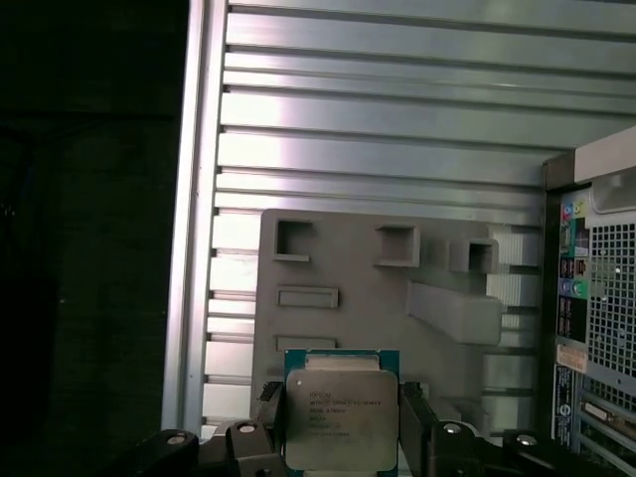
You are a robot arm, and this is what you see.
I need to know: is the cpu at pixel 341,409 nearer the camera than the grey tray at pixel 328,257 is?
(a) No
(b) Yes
(b)
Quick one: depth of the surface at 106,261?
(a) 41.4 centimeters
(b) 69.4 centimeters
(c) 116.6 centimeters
(c)
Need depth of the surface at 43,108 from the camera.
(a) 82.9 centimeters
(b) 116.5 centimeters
(b)
